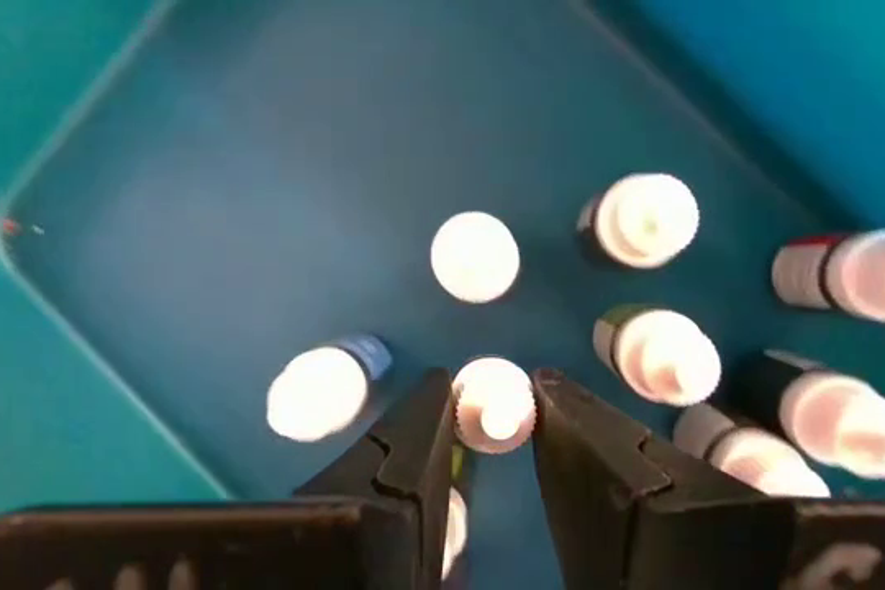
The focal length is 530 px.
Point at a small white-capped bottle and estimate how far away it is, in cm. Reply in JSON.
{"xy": [653, 344], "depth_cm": 10.4}
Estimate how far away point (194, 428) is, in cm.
15.7
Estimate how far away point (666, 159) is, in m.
0.136
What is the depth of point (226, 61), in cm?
14.9
